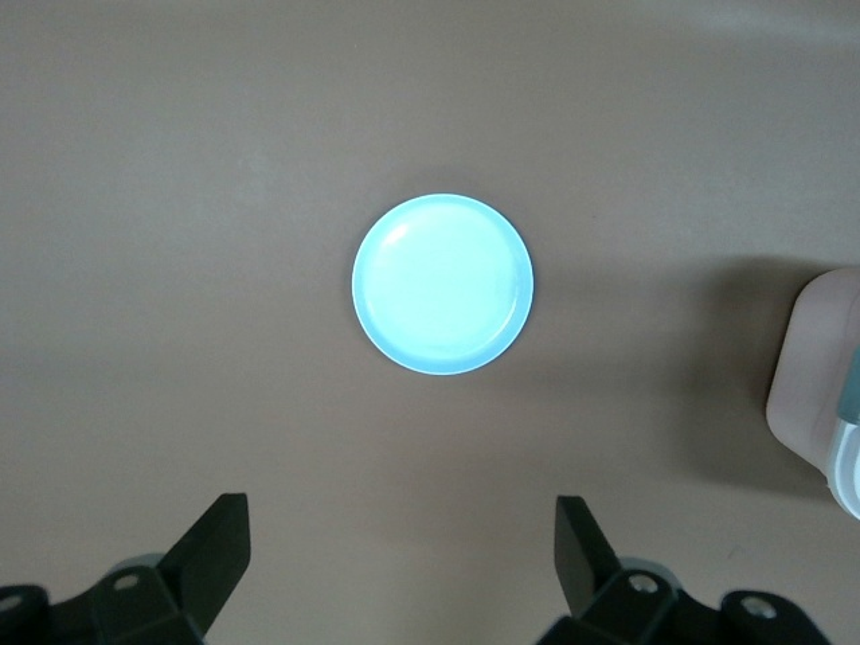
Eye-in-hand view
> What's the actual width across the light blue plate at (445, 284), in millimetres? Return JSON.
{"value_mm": 187}
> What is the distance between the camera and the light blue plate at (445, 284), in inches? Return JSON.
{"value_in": 21.4}
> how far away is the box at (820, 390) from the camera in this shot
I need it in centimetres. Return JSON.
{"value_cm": 47.0}
